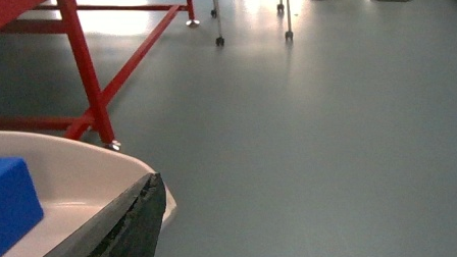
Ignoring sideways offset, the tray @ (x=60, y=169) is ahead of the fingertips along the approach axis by 0.132 m.
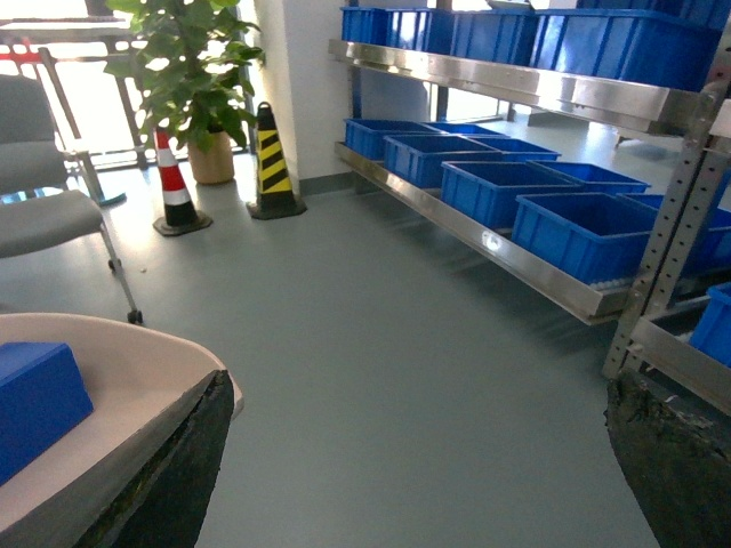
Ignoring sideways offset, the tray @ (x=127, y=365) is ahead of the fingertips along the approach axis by 0.134 m.
